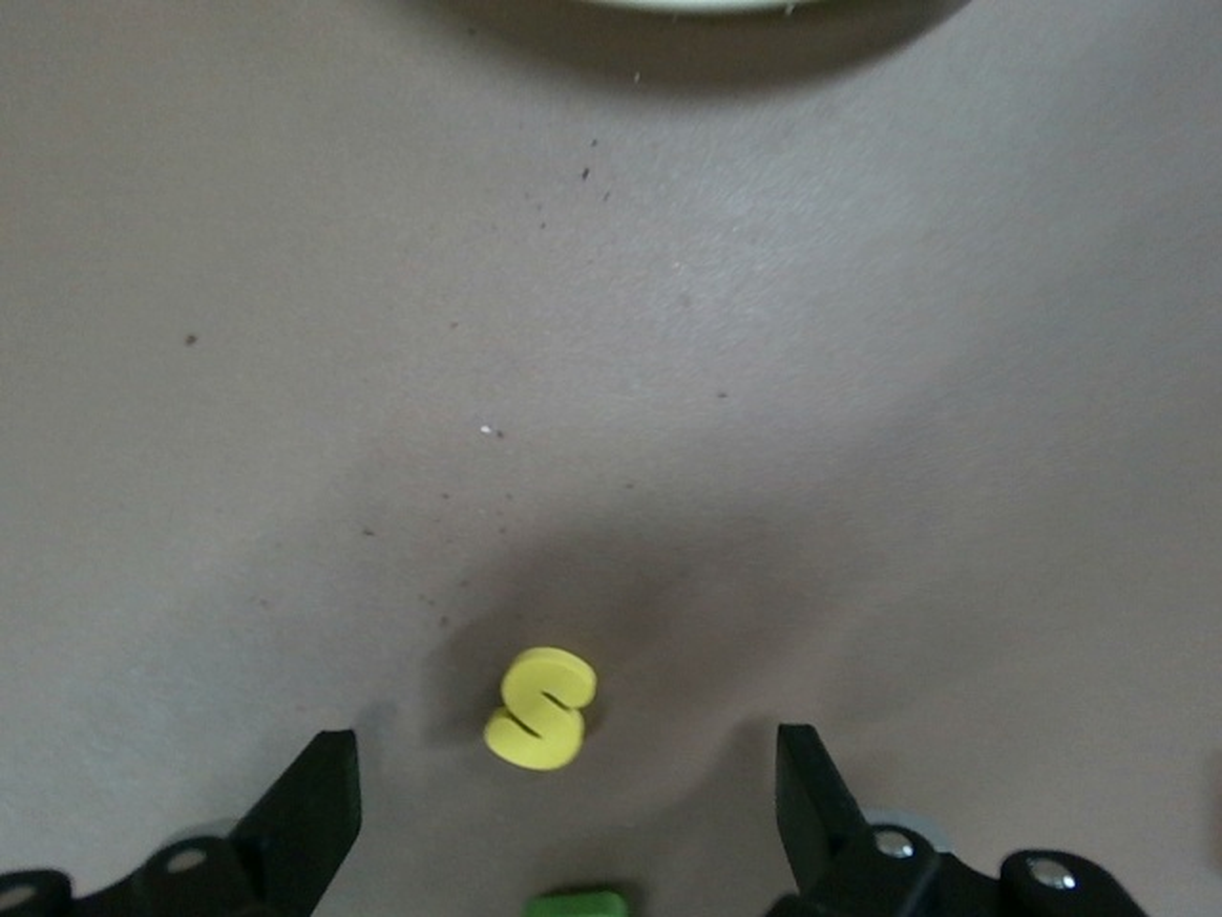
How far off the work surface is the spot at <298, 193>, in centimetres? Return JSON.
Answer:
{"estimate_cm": 0.0}
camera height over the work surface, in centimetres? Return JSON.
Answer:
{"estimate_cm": 16.4}
